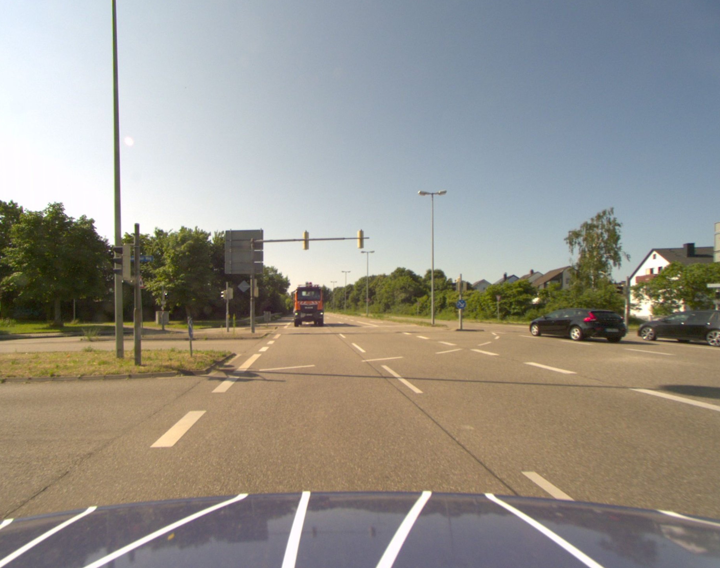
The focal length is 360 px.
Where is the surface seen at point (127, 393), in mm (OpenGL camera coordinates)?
(-4643, -2177, -6333)

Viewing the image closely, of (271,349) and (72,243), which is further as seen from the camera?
(72,243)

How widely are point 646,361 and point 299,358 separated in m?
9.73

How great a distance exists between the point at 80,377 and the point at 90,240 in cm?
2422

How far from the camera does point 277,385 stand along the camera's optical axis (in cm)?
730

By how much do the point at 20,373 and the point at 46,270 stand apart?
21.3 metres

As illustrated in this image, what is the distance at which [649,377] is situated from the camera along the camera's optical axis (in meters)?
8.43

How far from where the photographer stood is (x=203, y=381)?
7.72 meters

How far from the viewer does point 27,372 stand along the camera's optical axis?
24.6 ft

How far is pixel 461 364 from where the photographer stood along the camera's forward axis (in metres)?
10.1

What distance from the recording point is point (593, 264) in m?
46.3

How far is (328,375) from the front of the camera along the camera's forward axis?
8.46 meters

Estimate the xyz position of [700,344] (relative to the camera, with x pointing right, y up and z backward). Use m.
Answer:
(14.71, -2.78, -18.07)

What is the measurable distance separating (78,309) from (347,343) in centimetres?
4146

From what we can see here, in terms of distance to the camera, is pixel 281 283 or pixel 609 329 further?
pixel 281 283

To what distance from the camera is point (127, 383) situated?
23.1 feet

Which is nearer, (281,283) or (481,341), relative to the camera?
(481,341)

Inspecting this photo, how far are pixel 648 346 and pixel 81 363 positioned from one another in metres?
20.5

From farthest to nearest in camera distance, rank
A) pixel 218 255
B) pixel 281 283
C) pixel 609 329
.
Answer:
pixel 281 283, pixel 218 255, pixel 609 329

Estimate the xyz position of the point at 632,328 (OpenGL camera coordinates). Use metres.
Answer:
(9.97, -1.75, -15.02)

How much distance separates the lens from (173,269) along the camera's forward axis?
34003 mm

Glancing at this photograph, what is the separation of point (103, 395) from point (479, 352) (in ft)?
36.1

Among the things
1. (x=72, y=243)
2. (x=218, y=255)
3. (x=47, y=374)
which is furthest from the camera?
(x=218, y=255)
